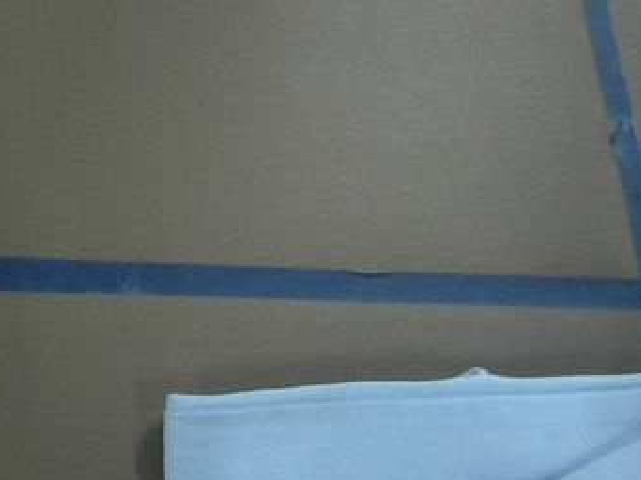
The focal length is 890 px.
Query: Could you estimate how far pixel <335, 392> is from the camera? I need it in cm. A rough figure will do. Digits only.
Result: 24
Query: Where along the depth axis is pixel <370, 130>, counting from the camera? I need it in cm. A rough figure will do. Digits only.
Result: 29
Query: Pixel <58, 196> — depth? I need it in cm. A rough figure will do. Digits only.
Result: 26
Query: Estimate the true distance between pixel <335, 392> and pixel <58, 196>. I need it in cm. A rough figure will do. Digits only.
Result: 10
